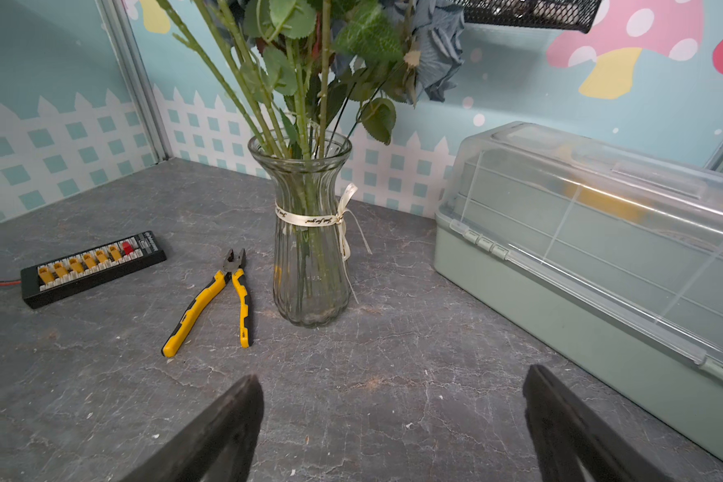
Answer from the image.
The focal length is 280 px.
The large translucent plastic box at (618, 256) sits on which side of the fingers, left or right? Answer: The answer is right.
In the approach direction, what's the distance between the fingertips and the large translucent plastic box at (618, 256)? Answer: Still 18.5 centimeters.
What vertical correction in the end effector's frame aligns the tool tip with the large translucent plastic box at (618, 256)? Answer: It's 5.3 centimeters down in the gripper's frame.
